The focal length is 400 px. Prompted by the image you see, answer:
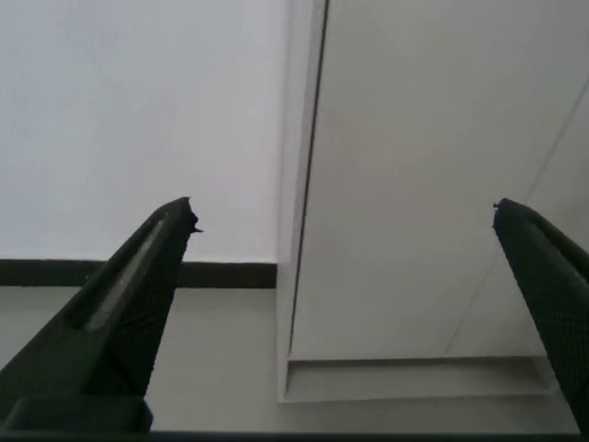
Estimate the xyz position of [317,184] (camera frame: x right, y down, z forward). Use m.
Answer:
(0.023, -0.038, 0.417)

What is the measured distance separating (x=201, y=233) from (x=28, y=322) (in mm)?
361

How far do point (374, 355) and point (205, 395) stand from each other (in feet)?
0.99

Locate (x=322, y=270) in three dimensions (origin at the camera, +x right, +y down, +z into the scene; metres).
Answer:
(0.033, 0.062, 0.495)

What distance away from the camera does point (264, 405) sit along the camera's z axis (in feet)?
2.26

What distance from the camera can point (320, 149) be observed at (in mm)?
392

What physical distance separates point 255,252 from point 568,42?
61.5 cm

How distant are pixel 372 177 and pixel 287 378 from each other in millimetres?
448

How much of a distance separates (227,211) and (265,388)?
32.7 cm

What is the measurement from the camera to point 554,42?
13.63 inches

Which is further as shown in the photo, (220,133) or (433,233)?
(220,133)

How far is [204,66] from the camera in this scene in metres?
0.61

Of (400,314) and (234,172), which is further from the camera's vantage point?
(234,172)

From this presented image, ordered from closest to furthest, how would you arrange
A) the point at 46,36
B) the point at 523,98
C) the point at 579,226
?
the point at 523,98 → the point at 579,226 → the point at 46,36

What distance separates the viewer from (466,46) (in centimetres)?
34.4

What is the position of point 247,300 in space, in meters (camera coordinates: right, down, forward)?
(-0.100, 0.166, 0.843)

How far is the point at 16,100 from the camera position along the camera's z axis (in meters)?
0.62

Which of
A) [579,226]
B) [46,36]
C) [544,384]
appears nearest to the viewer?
[579,226]

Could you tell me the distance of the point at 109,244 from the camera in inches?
30.72

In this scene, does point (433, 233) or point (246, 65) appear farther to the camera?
point (246, 65)

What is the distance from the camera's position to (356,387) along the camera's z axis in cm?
71.3

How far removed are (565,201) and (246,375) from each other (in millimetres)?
574

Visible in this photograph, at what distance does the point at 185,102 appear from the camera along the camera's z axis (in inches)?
25.19
